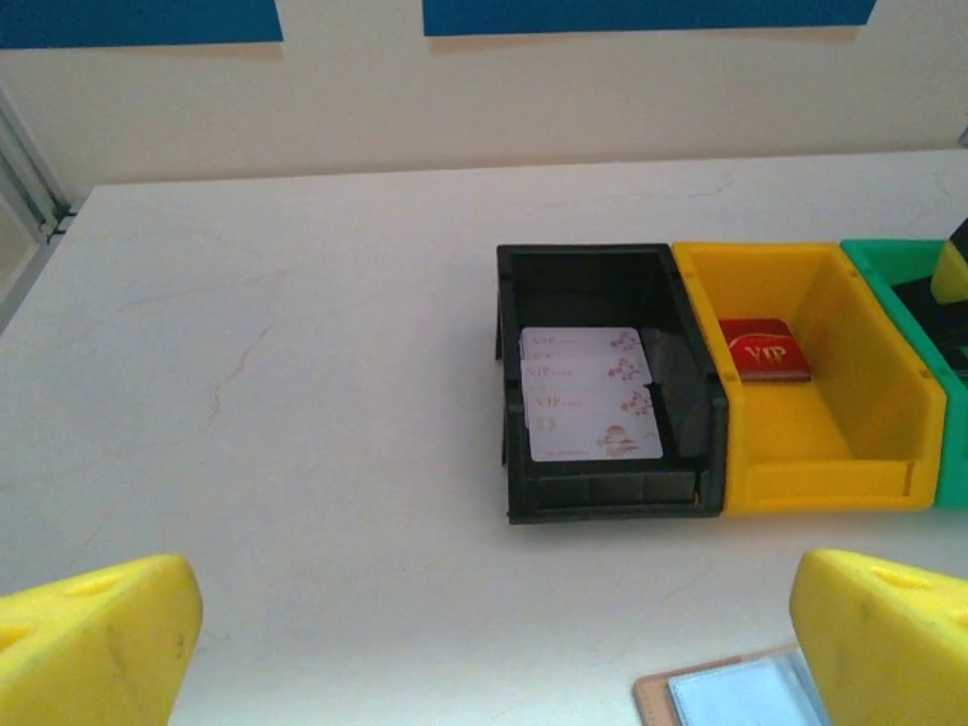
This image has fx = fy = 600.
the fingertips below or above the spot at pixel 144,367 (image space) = Below
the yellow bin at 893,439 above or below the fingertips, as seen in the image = Above
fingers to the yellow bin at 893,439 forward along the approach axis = 221 mm
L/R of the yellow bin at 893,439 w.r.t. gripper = Right
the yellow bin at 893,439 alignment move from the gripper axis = Right by 234 mm / down by 117 mm
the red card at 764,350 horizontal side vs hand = Right
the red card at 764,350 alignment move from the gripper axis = Right by 198 mm / down by 105 mm
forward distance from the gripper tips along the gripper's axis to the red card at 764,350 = 321 mm
